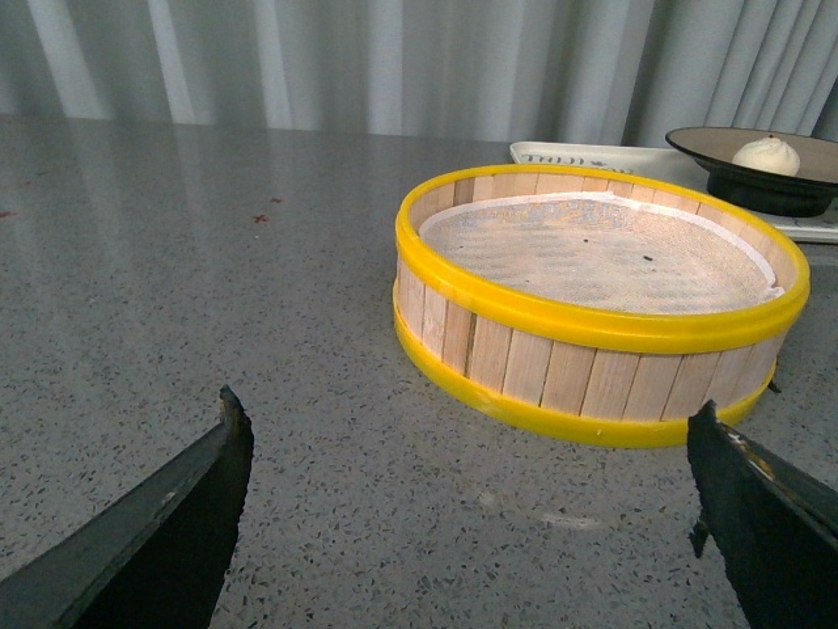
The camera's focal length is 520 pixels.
gripper has to go left to reach the yellow-rimmed wooden steamer basket at (557,367)?
a) Yes
b) No
b)
Compute the distance along the gripper's forward axis from the finger tips to the yellow-rimmed wooden steamer basket at (557,367).
a) 3 cm
b) 6 cm
c) 2 cm
d) 10 cm
d)
